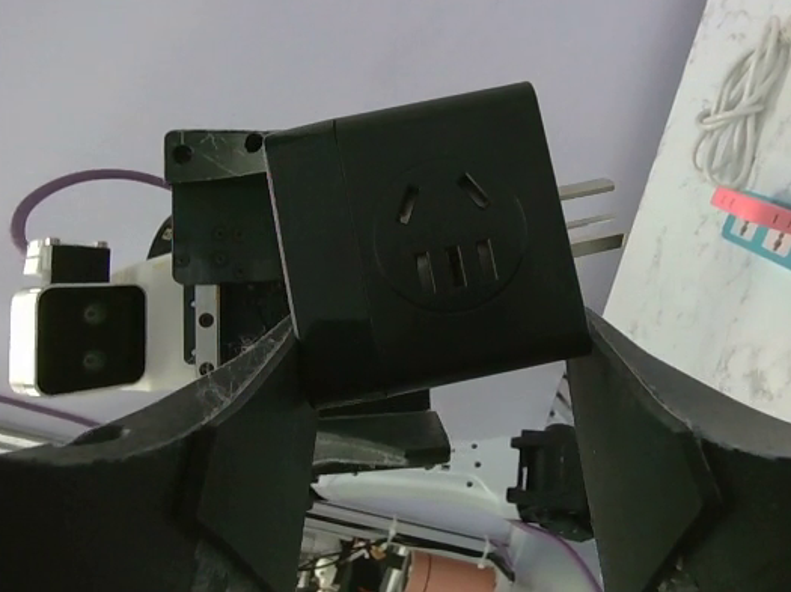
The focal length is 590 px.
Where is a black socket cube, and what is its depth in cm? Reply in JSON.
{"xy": [424, 244], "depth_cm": 12.0}
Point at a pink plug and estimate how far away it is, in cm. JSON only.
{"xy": [746, 207], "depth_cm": 44.0}
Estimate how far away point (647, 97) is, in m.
0.853
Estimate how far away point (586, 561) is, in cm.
66.8
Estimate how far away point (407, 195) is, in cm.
12.1
